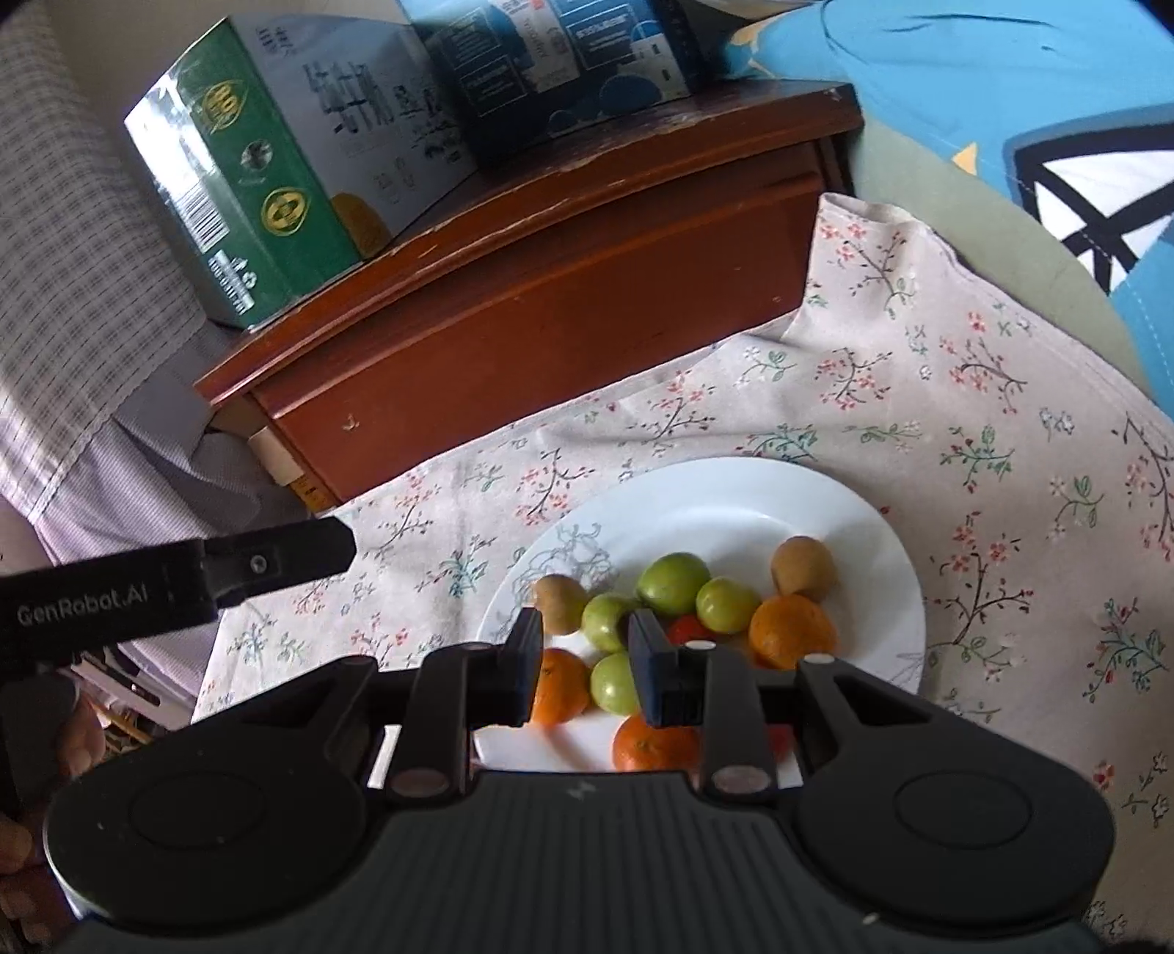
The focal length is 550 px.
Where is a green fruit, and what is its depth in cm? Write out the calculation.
Pixel: (727, 604)
Endpoints: (712, 631), (737, 581)
Size in pixels = √((737 - 712)² + (631 - 581)²) = 56 px
Physical size ≈ 2.2 cm
Distance = focal length · physical size / size in pixels = 550 · 2.2 / 56 = 21.6 cm
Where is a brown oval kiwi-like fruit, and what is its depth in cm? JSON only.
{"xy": [800, 564], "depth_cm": 20.8}
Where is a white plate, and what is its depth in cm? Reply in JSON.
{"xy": [727, 511], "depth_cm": 27.1}
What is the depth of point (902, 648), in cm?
17.7
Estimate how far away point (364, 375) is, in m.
0.360
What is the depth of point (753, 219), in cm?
30.1
